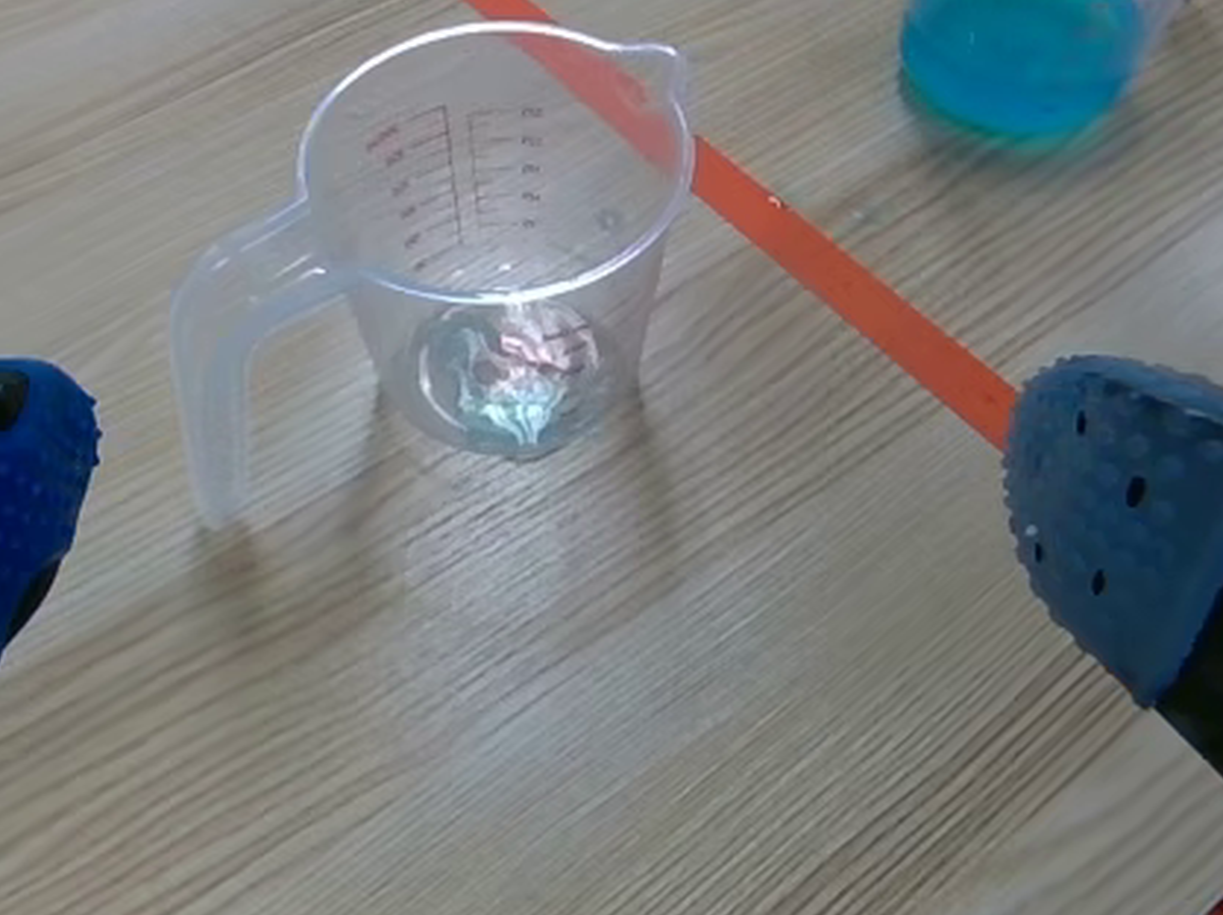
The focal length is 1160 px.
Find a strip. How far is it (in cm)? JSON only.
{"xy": [916, 344], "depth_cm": 34.0}
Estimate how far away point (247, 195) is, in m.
0.393
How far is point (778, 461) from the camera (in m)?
0.319
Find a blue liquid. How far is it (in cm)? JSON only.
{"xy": [1022, 45], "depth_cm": 36.0}
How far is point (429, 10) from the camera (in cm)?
44.8
